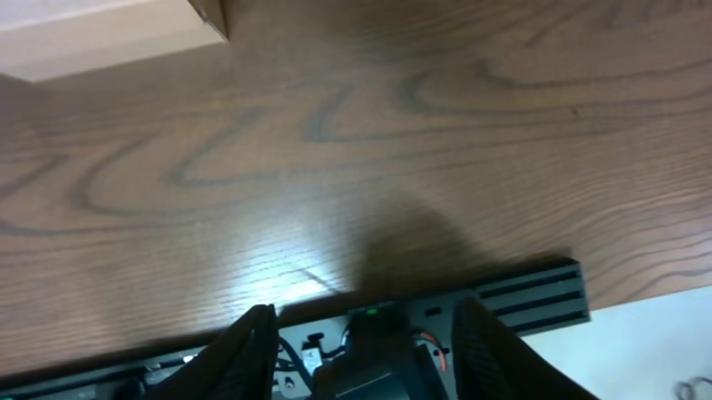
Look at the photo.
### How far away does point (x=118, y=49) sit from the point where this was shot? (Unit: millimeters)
299

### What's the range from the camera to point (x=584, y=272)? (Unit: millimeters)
354

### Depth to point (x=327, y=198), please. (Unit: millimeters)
348

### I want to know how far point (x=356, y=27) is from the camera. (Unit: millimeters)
336

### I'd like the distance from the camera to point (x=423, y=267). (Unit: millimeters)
354

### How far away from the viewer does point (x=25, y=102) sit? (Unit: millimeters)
341

